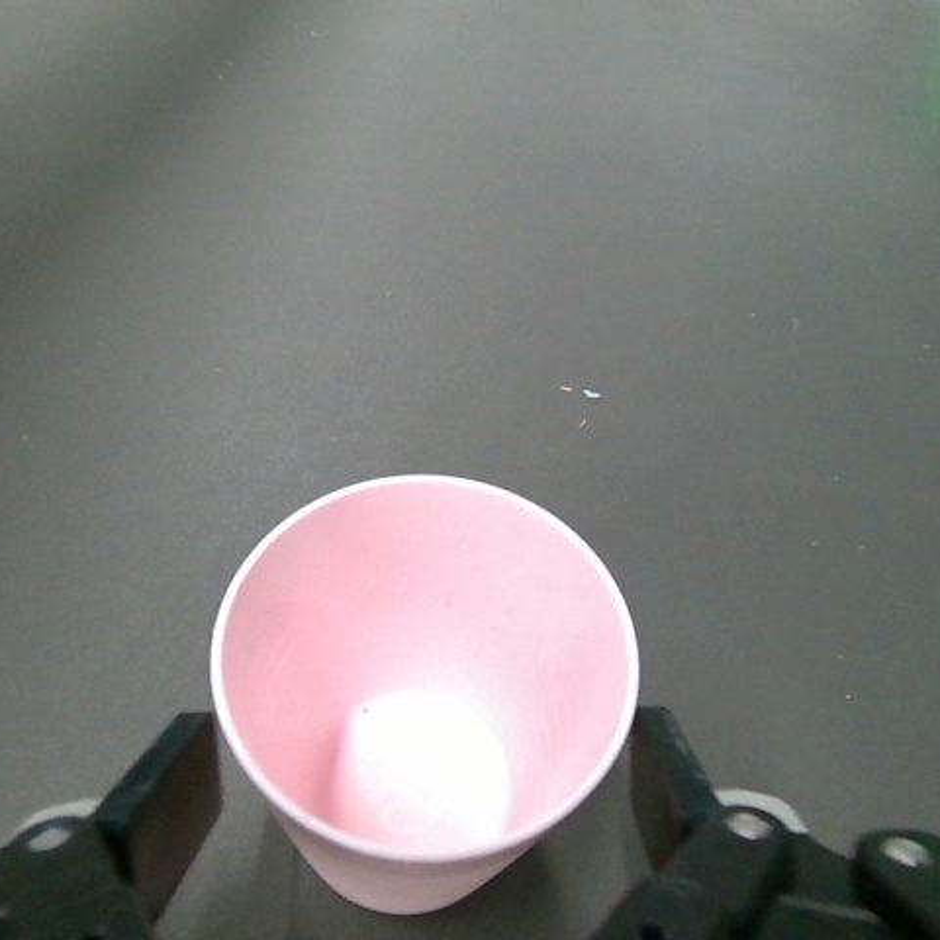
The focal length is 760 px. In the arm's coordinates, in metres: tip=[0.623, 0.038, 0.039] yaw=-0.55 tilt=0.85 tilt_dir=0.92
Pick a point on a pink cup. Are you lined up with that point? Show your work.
Pink cup: pixel (427, 664)
Going straight down, the gripper lands at: (423, 809)
Error right in the image ~ -0.001 m
Error up in the image ~ 0.030 m
Image right, in the arm's axes = (cos(yaw), sin(yaw)) = (cos(-0.55), sin(-0.55)) = (0.853, -0.523)
Image up, in the arm's axes = (-sin(yaw), cos(yaw)) = (0.523, 0.853)
Move = error right * image right + error up * image up = -0.001 * (0.853, -0.523) + 0.030 * (0.523, 0.853) = (0.015, 0.026) m
New position = tip + move = (0.623, 0.038) + (0.015, 0.026) = (0.638, 0.064) m
Distance to move = sqrt(0.015**2 + 0.026**2) = 0.030 m
Lined up (within 0.02 m)? 0.030 >= 0.02, so no
